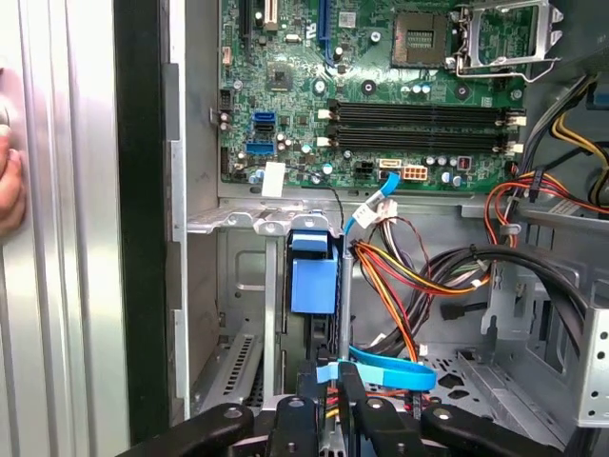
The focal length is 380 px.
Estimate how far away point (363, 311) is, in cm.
34.1
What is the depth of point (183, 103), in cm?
16.1
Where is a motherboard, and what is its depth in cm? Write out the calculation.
Pixel: (345, 90)
Edge pixels: (219, 89), (523, 97)
Apparent size = √((523 - 219)² + (97 - 89)²) = 304 px
Physical size ≈ 24.2 cm
Distance = focal length × physical size / apparent size = 380 × 24.2 / 304 = 30.2 cm
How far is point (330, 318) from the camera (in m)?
0.19
